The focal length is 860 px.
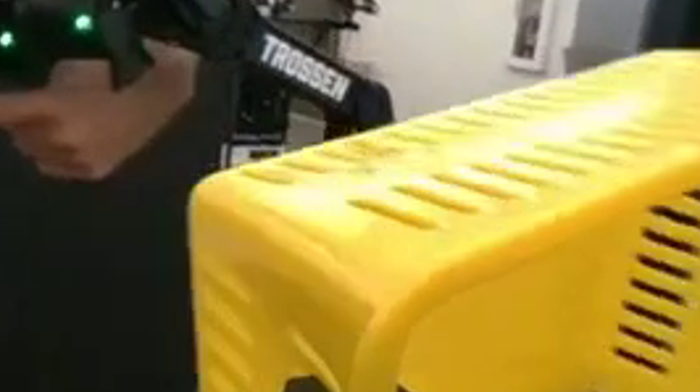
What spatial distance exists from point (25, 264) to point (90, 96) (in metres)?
1.811

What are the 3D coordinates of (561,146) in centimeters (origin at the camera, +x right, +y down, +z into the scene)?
(3.1, -0.7, 13.2)

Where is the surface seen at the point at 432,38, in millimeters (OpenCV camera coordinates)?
(441, -858, 4835)

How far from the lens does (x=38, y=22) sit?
47.7 cm

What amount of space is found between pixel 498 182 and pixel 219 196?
39mm

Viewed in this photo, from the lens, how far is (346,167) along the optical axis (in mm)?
129

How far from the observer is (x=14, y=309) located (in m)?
2.196

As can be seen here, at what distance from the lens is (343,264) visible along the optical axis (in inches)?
3.74

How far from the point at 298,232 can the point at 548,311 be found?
124 mm

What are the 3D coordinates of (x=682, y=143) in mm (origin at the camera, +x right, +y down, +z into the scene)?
(48, -7, 130)

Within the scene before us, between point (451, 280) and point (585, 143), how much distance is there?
0.165 feet

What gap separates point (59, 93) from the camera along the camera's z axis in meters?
0.518

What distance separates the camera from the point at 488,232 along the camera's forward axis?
10.0cm

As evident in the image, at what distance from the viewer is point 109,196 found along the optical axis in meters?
2.299

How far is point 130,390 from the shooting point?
8.411 feet

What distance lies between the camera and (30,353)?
7.466 ft
